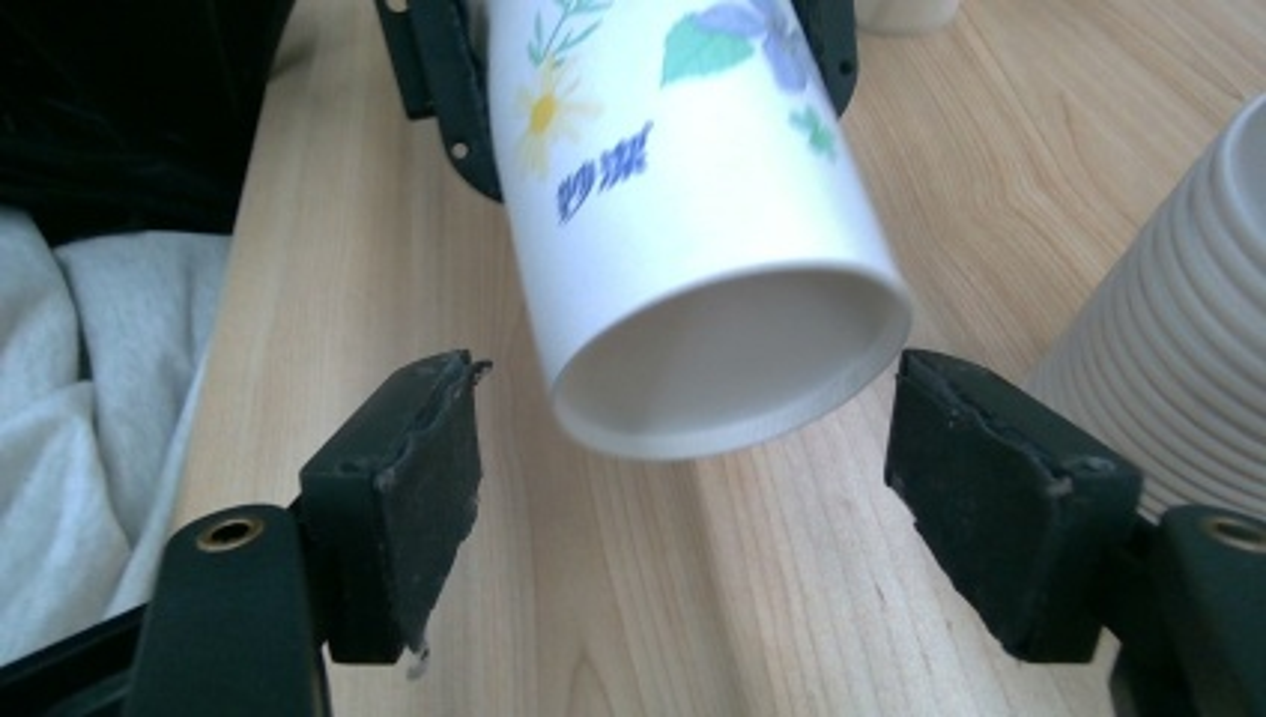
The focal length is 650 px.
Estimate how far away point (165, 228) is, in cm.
31.5
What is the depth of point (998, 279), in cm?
22.0
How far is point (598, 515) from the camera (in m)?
0.19
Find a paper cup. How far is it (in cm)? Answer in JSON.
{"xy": [724, 258], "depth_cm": 8.6}
